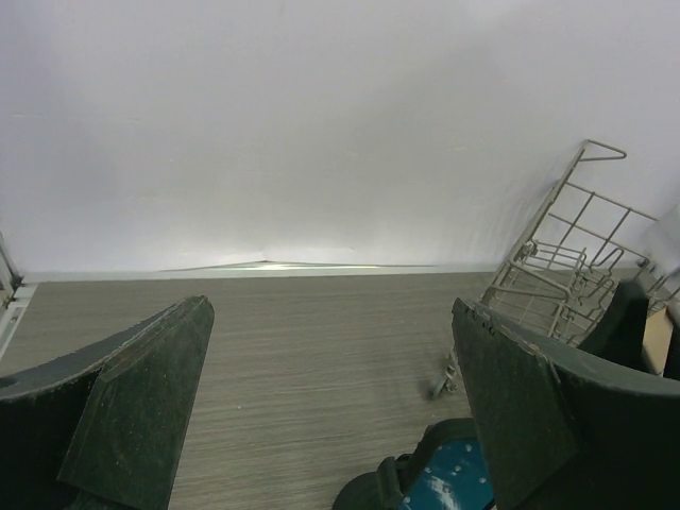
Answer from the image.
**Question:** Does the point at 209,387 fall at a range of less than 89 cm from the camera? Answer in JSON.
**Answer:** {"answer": true}

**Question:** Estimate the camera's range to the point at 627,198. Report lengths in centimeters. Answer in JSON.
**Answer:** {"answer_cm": 77.6}

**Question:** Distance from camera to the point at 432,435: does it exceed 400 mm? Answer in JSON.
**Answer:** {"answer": false}

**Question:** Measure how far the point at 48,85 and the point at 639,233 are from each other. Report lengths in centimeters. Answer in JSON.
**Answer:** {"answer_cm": 103.4}

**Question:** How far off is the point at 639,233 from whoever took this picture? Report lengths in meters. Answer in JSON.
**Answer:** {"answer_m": 0.849}

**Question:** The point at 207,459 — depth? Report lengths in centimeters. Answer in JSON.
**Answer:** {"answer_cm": 44.4}

